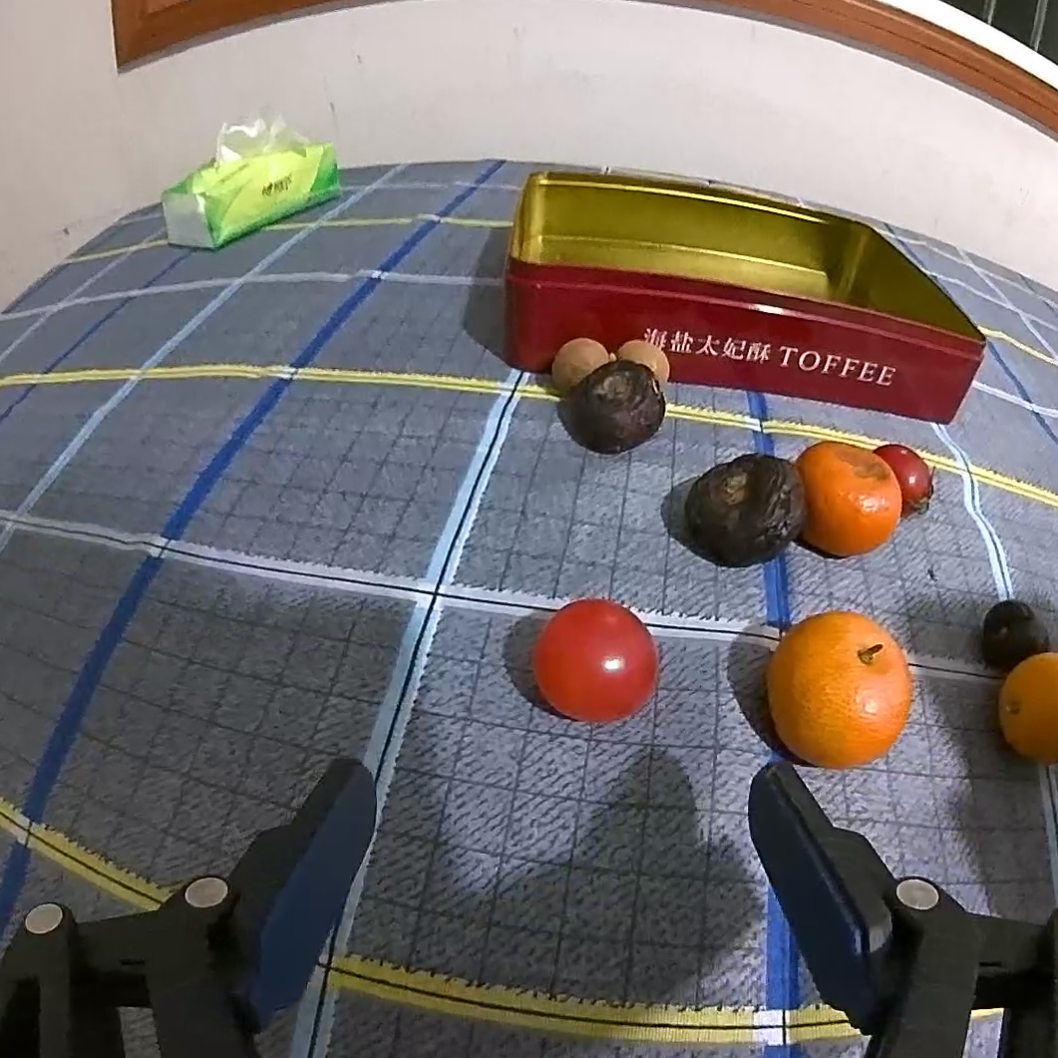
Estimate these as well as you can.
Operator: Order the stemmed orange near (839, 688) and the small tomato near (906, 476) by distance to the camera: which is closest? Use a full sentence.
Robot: Comparing the stemmed orange near (839, 688) and the small tomato near (906, 476), the smaller distance from the camera belongs to the stemmed orange.
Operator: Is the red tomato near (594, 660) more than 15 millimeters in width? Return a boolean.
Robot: True
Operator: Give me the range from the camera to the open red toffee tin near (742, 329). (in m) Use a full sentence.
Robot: The camera sees the open red toffee tin near (742, 329) at a depth of 0.233 meters.
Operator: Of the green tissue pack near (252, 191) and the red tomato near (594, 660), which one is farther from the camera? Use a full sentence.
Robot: Of the red tomato near (594, 660) and the green tissue pack near (252, 191), the more remote from the camera is the green tissue pack.
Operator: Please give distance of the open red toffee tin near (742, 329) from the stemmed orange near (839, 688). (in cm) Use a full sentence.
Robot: In the real scene, the open red toffee tin near (742, 329) and the stemmed orange near (839, 688) are separated by 16.7 centimeters, point to point.
